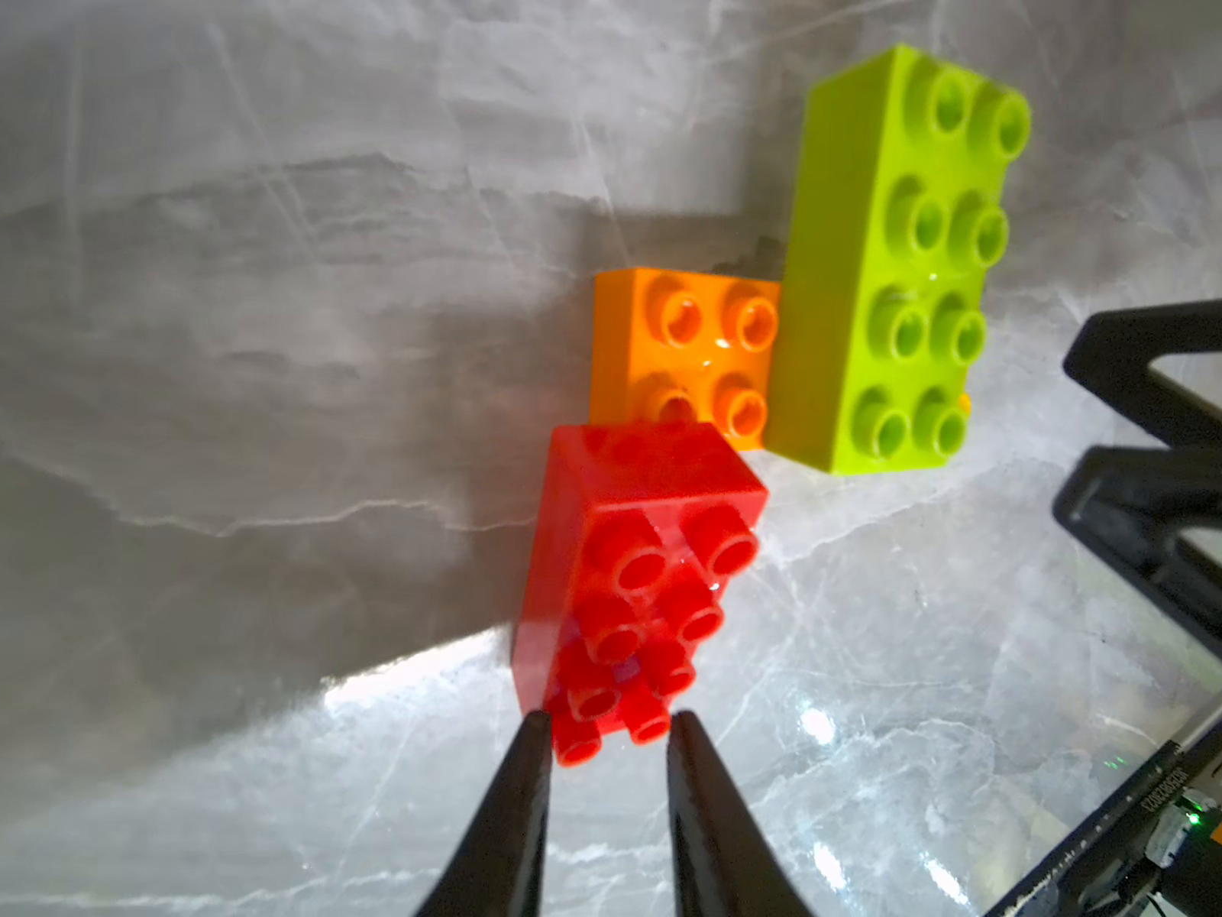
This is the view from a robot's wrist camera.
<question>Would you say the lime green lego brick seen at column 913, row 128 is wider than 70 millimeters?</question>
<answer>nope</answer>
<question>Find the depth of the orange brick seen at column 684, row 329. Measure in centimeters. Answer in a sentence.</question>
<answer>Seen from the camera, the orange brick seen at column 684, row 329 lies at a depth of 9.4 centimeters.</answer>
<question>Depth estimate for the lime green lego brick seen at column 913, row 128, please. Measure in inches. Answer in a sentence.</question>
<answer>The lime green lego brick seen at column 913, row 128 is at a depth of 3.3 inches.</answer>
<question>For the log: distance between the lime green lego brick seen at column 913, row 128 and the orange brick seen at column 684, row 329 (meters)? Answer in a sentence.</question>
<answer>The distance from the lime green lego brick seen at column 913, row 128 to the orange brick seen at column 684, row 329 is 0.047 meters.</answer>
